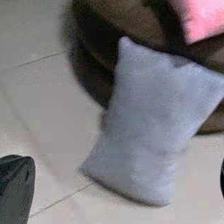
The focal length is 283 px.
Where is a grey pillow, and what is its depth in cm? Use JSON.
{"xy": [155, 120], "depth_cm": 66.2}
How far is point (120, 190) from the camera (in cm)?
80.4
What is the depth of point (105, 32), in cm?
79.1
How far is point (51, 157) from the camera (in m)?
0.844
